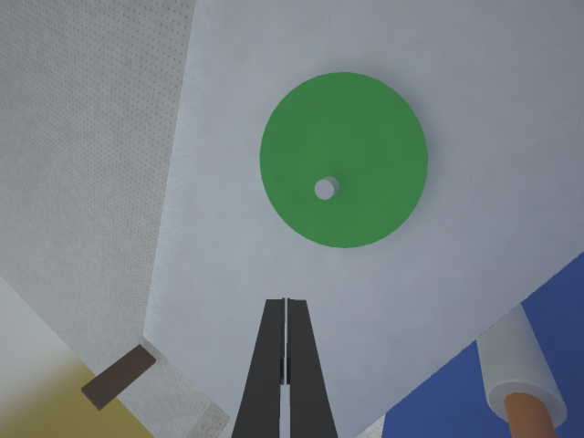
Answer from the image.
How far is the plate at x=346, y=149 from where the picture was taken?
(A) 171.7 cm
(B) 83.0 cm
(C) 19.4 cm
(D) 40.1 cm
(D)
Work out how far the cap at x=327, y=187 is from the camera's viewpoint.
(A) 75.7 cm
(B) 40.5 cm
(B)
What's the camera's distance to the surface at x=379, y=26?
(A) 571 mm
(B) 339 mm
(B)
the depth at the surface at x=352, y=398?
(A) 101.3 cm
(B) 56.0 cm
(B)
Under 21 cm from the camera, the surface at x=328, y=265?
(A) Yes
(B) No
(B)
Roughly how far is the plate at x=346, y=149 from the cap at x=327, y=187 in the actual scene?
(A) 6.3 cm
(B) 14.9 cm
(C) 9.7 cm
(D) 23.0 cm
(A)
